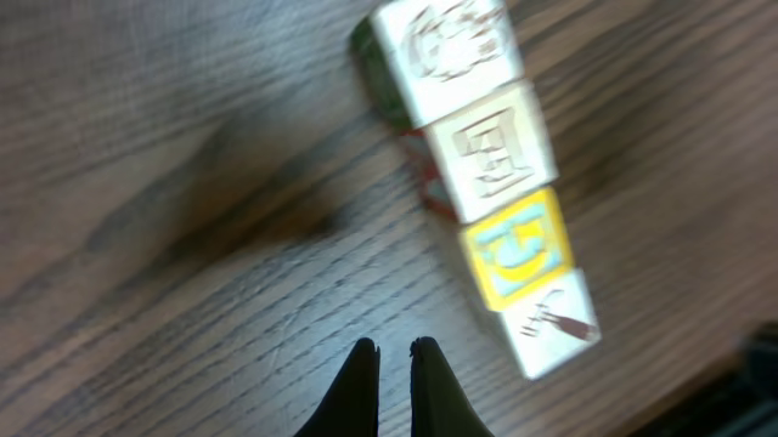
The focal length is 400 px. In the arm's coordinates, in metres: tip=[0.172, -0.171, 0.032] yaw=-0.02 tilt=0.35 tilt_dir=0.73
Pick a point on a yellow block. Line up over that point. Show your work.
Yellow block: at (517, 247)
Spot straight below the gripper: (354, 289)
Error right in the image ~ 0.043 m
Error up in the image ~ 0.021 m
Image right, in the arm's axes = (cos(yaw), sin(yaw)) = (cos(-0.02), sin(-0.02)) = (1.000, -0.020)
Image up, in the arm's axes = (-sin(yaw), cos(yaw)) = (0.020, 1.000)
Move = error right * image right + error up * image up = 0.043 * (1.000, -0.020) + 0.021 * (0.020, 1.000) = (0.043, 0.020) m
New position = tip + move = (0.172, -0.171) + (0.043, 0.020) = (0.215, -0.151) m
Distance to move = sqrt(0.043**2 + 0.020**2) = 0.047 m
Lined up before moving (within 0.02 m)? 0.047 >= 0.02, so no
